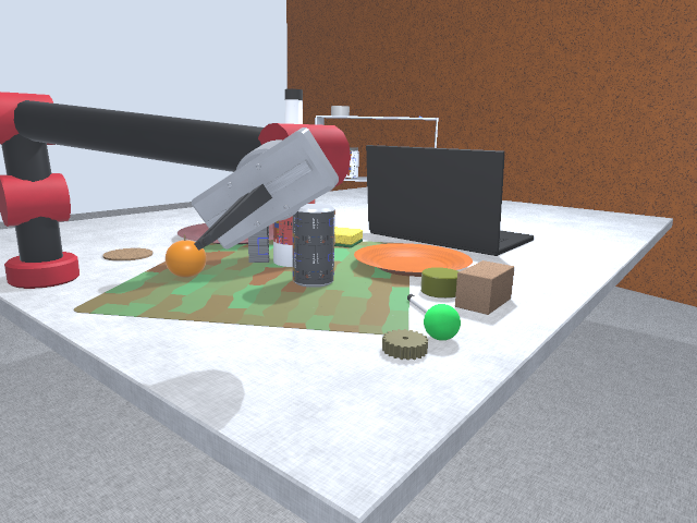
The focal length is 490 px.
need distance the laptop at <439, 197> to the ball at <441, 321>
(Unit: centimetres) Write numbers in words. fifty-three centimetres
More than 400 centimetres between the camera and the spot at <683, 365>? no
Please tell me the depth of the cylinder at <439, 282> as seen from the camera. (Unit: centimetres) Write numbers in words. seventy-two centimetres
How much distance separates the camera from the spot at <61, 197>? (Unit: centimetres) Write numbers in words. seventy-three centimetres
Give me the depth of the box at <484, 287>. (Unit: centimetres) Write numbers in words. sixty-six centimetres
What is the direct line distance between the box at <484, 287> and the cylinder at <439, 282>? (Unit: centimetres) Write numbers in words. eight centimetres
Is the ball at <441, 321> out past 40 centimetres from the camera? yes
